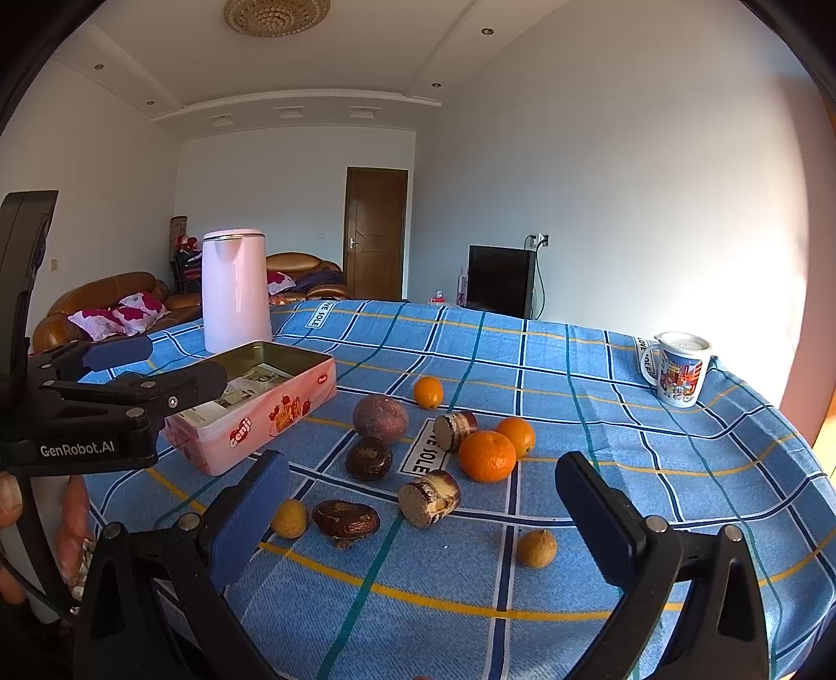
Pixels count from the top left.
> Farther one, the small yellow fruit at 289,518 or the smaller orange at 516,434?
The smaller orange
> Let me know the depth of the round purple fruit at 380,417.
0.269 m
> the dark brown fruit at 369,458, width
0.036 m
